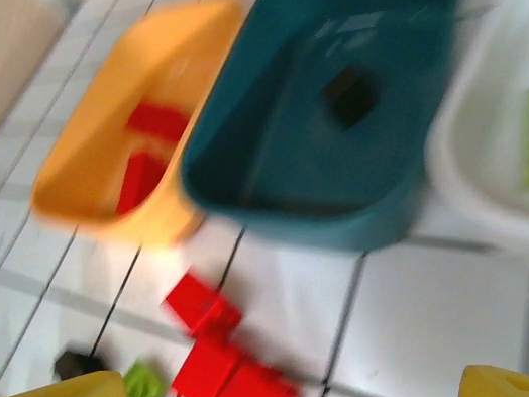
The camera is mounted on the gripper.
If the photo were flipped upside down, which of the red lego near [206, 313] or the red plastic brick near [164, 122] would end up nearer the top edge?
the red lego
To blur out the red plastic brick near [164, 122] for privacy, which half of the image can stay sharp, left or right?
right
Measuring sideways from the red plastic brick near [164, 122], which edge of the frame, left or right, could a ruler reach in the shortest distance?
left
